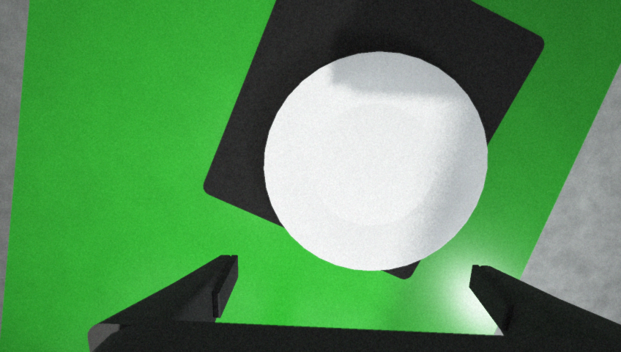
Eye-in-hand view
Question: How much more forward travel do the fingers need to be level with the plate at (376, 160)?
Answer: 29.1 cm

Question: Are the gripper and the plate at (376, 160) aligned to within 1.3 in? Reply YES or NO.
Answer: NO

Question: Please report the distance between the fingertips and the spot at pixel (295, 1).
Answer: 34.3 cm

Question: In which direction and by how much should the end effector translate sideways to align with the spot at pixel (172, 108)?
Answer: left by 19.3 cm

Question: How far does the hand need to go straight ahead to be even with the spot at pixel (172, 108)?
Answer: 29.6 cm

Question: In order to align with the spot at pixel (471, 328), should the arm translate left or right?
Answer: right

